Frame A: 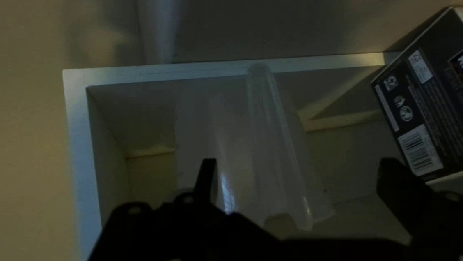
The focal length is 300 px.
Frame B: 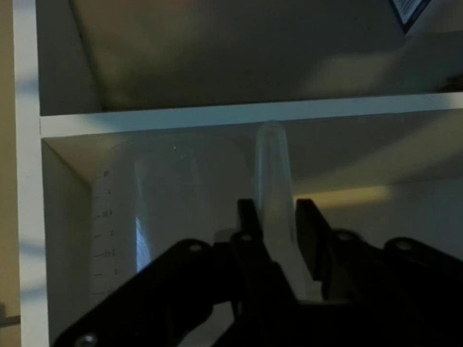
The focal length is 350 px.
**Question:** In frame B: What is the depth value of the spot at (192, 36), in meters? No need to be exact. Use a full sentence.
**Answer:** The spot at (192, 36) appears at a camera distance of 0.43 metres.

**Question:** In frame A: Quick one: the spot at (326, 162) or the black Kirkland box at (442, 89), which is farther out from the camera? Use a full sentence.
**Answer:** As for the black Kirkland box at (442, 89) and the spot at (326, 162), the farther away is the spot at (326, 162).

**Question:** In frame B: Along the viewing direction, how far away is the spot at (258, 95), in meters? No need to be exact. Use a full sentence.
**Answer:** The camera sees the spot at (258, 95) at a depth of 0.63 metres.

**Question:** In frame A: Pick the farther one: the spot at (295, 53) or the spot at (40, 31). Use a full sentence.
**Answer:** Given the spot at (295, 53) and the spot at (40, 31), the farther one from the lens is the spot at (40, 31).

